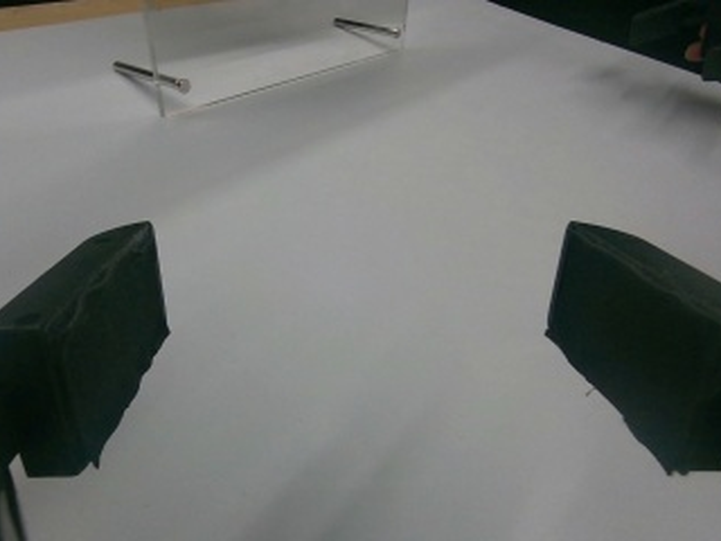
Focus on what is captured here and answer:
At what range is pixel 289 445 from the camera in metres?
0.155

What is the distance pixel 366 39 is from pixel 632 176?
0.787 ft

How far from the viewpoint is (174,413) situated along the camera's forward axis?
154 mm

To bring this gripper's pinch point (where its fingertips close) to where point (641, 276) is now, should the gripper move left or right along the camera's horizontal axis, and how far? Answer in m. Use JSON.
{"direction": "right", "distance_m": 0.047}

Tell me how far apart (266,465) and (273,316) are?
0.060 metres

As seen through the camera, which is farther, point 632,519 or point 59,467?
point 632,519

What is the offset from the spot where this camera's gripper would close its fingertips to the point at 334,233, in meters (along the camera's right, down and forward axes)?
(-0.010, -0.013, 0.128)

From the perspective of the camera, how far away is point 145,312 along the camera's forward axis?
0.089 metres

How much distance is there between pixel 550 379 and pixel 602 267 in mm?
123

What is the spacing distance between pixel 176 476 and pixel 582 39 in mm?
609

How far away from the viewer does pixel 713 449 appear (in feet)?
0.248

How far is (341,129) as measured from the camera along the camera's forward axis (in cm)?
30.9

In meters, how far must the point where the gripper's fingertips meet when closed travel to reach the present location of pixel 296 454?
0.079

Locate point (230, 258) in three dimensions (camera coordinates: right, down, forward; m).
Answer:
(-0.057, -0.005, 0.210)

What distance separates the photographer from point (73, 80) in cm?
28.9

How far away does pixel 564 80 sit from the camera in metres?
0.451

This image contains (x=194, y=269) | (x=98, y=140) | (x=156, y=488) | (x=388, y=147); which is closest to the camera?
(x=156, y=488)

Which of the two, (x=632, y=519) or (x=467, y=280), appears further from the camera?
(x=467, y=280)

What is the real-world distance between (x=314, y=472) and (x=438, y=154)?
0.719 ft

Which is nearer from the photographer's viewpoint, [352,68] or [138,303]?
[138,303]

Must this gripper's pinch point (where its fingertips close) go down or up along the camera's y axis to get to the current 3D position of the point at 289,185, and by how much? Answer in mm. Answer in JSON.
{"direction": "up", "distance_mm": 40}

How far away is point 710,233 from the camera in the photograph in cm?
30.8

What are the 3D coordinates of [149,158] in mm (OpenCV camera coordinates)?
(-111, -58, 249)

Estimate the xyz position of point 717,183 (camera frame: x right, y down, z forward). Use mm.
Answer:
(250, -61, 359)

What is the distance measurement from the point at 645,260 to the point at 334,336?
0.124m

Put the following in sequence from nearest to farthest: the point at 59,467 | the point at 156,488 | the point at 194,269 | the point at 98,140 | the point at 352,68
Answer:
the point at 59,467 < the point at 156,488 < the point at 194,269 < the point at 98,140 < the point at 352,68

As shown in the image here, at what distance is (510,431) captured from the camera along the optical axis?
175 millimetres
